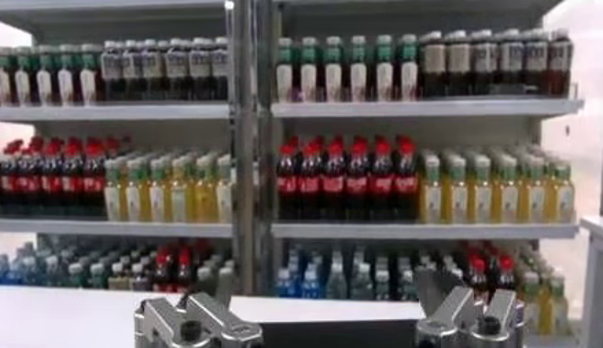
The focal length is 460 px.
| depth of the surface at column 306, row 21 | 155 cm. |
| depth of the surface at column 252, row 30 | 123 cm. |
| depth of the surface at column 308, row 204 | 138 cm. |
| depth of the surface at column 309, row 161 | 137 cm. |
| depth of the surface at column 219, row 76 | 140 cm. |
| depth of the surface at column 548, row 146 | 159 cm. |
